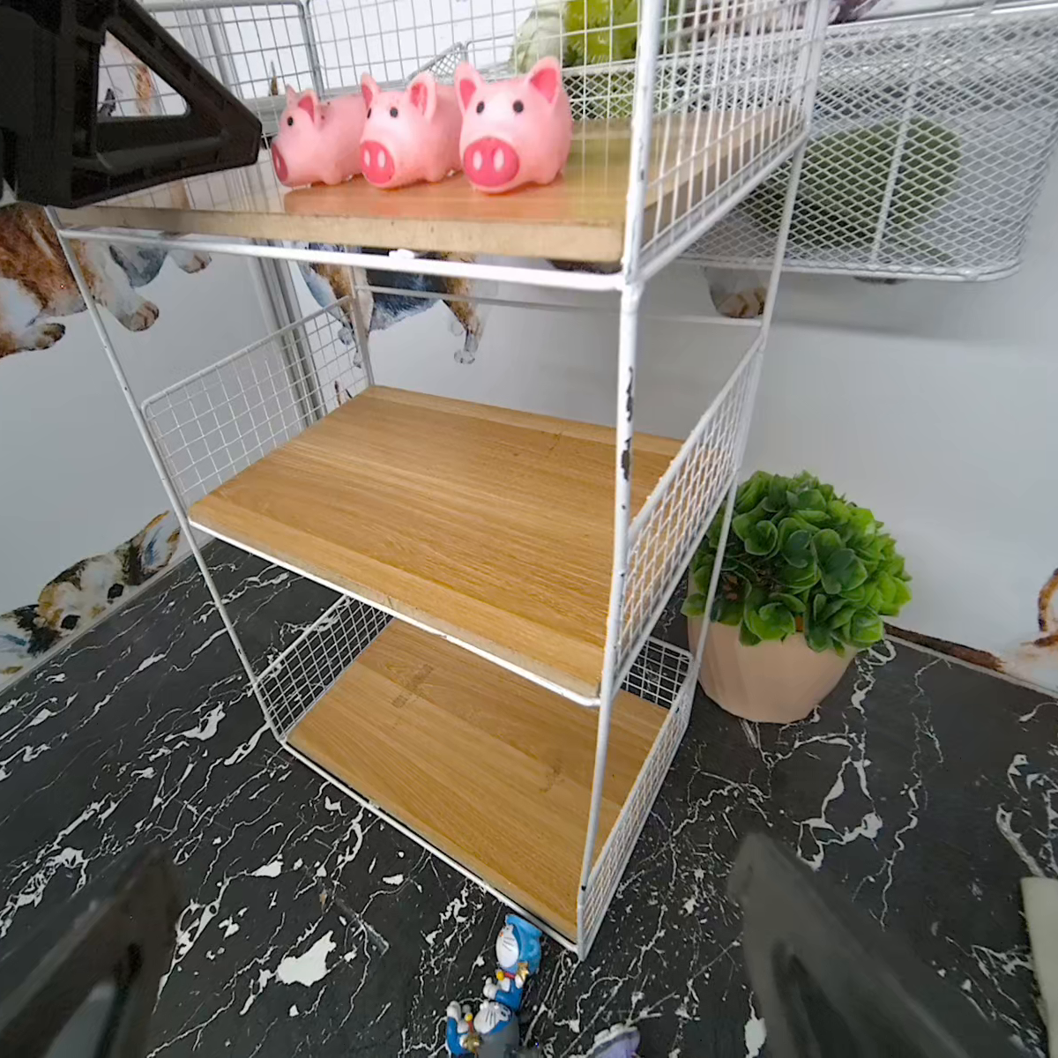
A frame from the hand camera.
With the gripper at the image centre, which of its sides is less likely to bump the potted plant, right or left?
Left.
With a gradient filter shading the lower part of the frame, which of the potted plant or the pink pig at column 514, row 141 receives heavier shading?
The potted plant.
Sorting the pink pig and the potted plant by pixel x in descending order, which comes first, the pink pig or the potted plant?
The potted plant.
Would the pink pig have a bigger row number than the potted plant in an image array where row 0 is the top?
No.
Relative to the potted plant, does the pink pig belong to the foreground or the background of the shot?
The foreground.
